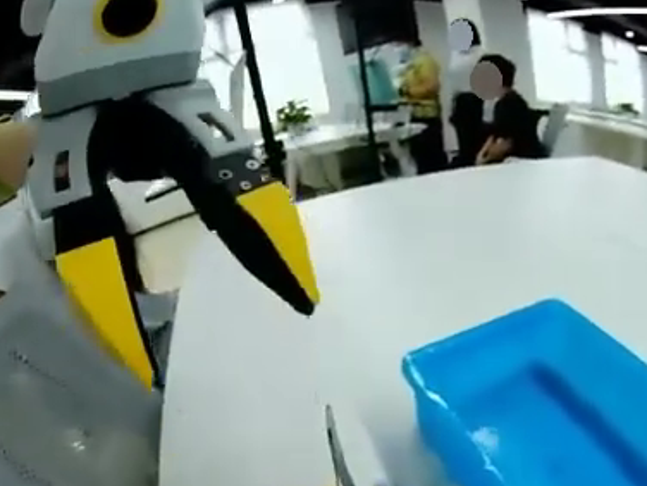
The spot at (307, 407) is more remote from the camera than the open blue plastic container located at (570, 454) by 3 inches.
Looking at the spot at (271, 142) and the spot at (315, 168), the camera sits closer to the spot at (271, 142).
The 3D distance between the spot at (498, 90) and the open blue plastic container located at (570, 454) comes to 79 inches.
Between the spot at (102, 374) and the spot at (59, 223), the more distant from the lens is the spot at (102, 374).
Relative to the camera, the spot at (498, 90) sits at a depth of 67 inches.
